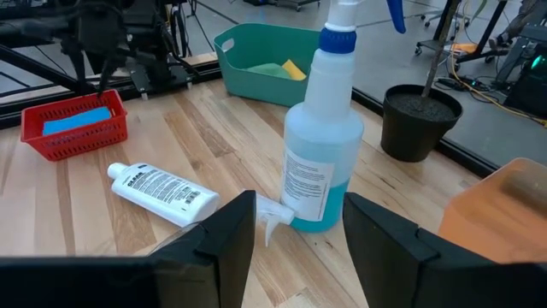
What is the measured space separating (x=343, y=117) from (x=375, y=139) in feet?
0.953

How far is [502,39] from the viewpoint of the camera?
9.329 ft

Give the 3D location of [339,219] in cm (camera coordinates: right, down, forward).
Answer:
(9.4, 9.0, 39.3)

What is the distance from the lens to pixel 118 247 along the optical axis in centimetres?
35.1

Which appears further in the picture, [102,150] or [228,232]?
[102,150]

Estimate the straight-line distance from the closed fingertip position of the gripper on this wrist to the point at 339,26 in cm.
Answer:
18.5

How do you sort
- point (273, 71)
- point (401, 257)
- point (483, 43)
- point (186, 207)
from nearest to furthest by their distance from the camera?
point (401, 257) < point (186, 207) < point (273, 71) < point (483, 43)

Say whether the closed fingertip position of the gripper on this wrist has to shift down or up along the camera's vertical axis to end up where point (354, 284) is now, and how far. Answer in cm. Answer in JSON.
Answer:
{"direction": "down", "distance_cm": 13.2}

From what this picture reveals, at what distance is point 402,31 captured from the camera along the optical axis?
279 millimetres

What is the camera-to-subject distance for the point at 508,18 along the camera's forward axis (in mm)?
2850

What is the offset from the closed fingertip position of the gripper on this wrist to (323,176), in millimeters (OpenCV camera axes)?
(44, 4, 193)

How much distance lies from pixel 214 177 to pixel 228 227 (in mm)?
386

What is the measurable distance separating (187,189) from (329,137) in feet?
0.700

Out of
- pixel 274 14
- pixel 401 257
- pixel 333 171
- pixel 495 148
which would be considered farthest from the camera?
pixel 274 14

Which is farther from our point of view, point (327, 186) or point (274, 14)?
point (274, 14)

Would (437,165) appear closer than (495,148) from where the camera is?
Yes

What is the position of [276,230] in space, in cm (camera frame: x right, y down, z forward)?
(0.4, 10.2, 37.7)

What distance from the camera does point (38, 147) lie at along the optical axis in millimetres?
436

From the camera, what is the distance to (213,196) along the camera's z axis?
37.9 centimetres

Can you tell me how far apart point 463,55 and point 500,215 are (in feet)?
10.388

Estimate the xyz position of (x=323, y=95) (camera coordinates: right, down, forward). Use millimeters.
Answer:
(48, -58, 267)

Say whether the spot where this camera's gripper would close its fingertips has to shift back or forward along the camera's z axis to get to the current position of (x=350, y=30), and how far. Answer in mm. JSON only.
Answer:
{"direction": "forward", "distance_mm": 126}

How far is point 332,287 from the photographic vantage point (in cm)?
31.9

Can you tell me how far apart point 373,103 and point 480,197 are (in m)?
0.294

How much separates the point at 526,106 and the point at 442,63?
908mm

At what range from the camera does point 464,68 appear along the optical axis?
9.590ft

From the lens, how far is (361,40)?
357.7 cm
